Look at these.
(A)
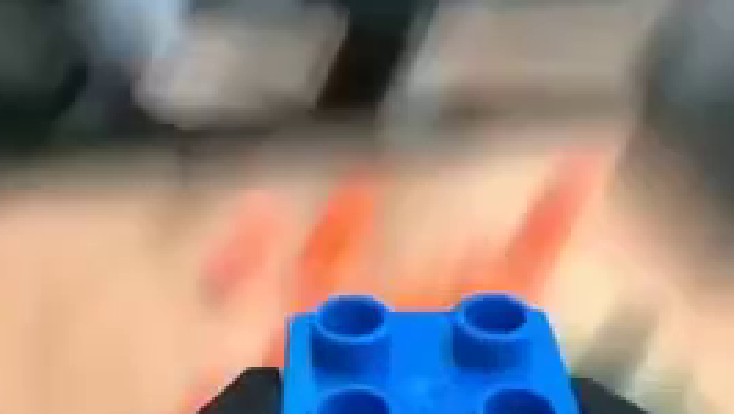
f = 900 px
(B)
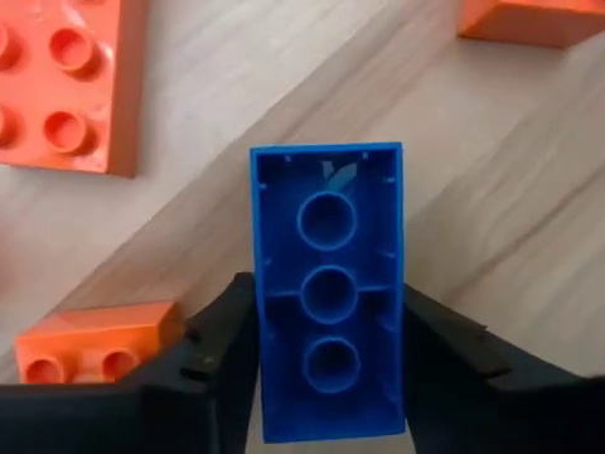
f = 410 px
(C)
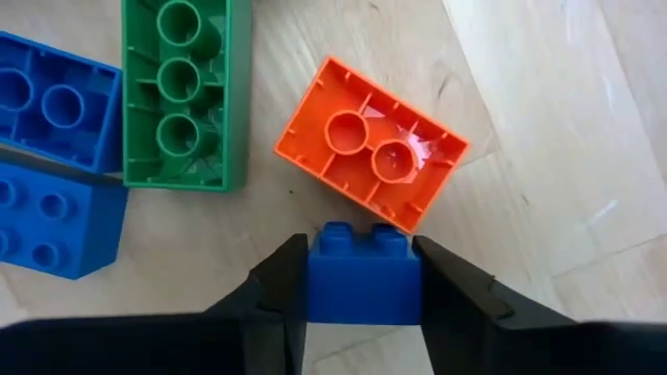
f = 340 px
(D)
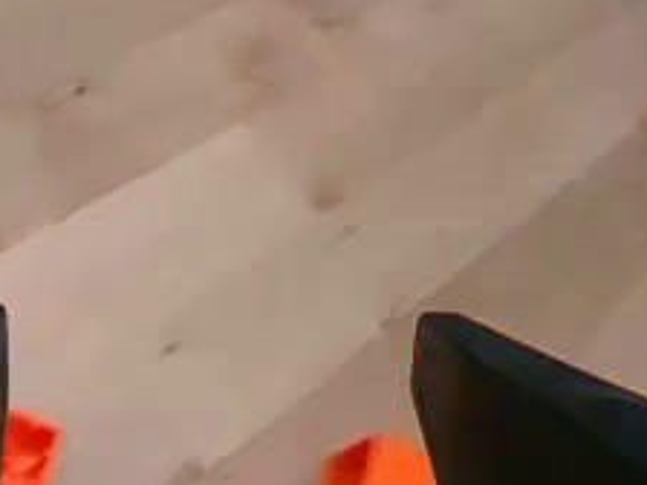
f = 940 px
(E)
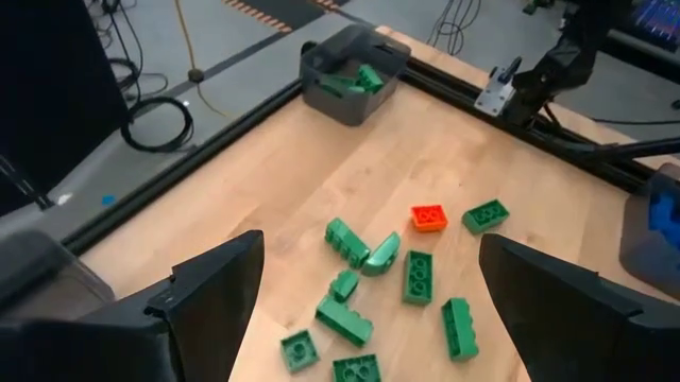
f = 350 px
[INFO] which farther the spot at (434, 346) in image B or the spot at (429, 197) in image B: the spot at (429, 197) in image B
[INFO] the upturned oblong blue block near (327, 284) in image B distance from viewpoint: 9.4 cm
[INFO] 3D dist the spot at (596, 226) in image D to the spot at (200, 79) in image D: 18.1 cm
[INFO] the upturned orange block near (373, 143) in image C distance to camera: 9.6 cm
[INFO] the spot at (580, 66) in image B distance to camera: 11.0 cm
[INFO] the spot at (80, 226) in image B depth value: 9.9 cm
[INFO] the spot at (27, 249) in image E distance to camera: 34.0 cm
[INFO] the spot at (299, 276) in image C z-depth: 7.5 cm
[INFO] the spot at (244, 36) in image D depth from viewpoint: 38.4 cm
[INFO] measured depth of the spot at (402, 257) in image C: 8.9 cm
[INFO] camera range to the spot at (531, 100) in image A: 86.6 cm
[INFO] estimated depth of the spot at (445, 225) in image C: 11.9 cm
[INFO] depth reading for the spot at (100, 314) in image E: 6.1 cm
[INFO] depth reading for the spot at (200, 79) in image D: 36.3 cm
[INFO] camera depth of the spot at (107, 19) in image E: 226.7 cm
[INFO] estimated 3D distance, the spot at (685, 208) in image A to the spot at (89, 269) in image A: 49.5 cm
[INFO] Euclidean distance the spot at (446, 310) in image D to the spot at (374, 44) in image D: 12.3 cm
